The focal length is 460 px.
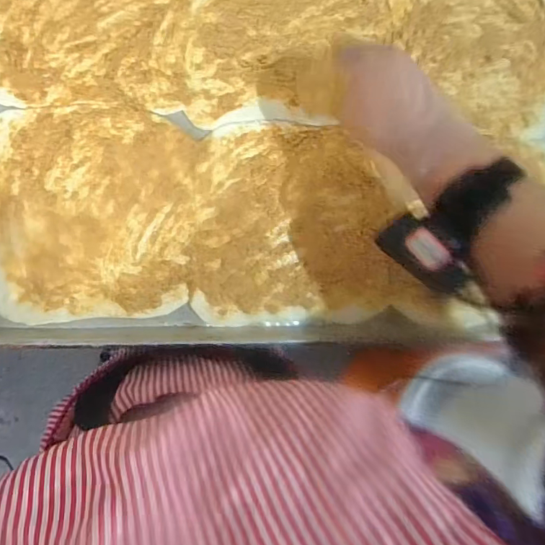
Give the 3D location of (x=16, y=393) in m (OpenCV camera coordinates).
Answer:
(-0.699, 0.328, 1.187)

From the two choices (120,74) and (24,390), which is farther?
(24,390)

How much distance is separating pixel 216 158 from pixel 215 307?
138 mm

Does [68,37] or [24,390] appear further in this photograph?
[24,390]

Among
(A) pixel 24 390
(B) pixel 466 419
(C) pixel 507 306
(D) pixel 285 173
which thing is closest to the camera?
(C) pixel 507 306

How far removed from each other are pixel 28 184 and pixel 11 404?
1042mm

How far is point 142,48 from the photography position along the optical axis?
40.0 cm

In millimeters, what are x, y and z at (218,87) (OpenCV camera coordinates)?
(-53, -177, 419)

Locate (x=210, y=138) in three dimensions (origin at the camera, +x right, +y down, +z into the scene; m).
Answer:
(-0.060, -0.128, 0.418)

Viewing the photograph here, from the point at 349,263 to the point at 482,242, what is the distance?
0.129m

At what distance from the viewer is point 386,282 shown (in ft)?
1.555

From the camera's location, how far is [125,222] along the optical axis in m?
0.399

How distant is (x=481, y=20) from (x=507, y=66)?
5.6 cm

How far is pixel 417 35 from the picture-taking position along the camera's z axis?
48.0 cm

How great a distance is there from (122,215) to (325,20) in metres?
0.281

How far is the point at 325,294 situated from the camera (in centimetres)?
45.4

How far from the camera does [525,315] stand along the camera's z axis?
34.2cm

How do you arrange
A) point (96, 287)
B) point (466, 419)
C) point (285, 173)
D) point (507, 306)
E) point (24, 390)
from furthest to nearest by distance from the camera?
point (24, 390)
point (466, 419)
point (285, 173)
point (96, 287)
point (507, 306)

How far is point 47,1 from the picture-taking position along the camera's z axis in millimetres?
373

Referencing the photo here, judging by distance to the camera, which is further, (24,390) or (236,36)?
(24,390)

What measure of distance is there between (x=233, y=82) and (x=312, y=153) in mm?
101

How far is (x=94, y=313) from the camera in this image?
389 mm

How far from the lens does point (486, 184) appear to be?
0.349 meters
